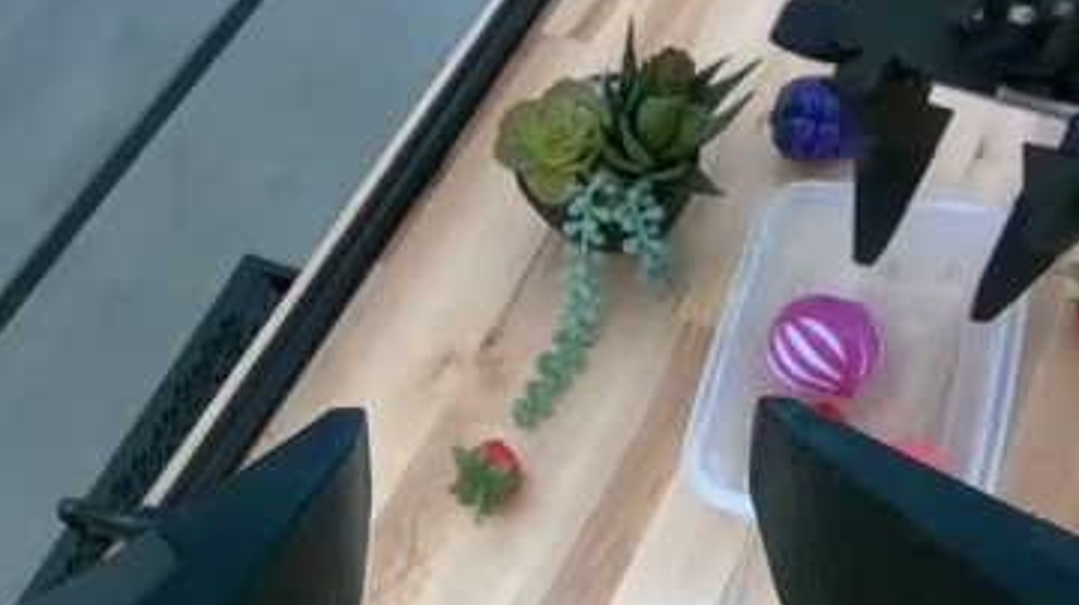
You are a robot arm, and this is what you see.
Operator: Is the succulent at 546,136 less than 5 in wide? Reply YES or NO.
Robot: YES.
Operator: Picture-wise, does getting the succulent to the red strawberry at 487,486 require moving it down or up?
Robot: Down.
